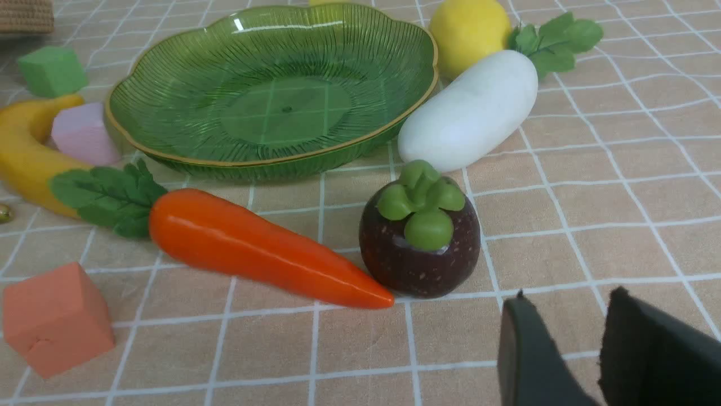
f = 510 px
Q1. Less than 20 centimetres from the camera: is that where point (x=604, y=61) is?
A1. No.

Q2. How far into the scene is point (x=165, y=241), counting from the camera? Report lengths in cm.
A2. 28.2 centimetres.

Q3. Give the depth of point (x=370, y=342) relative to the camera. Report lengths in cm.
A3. 25.3 centimetres.

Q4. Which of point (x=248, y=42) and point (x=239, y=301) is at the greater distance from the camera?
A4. Point (x=248, y=42).

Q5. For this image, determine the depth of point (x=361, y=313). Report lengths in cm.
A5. 26.7 centimetres.

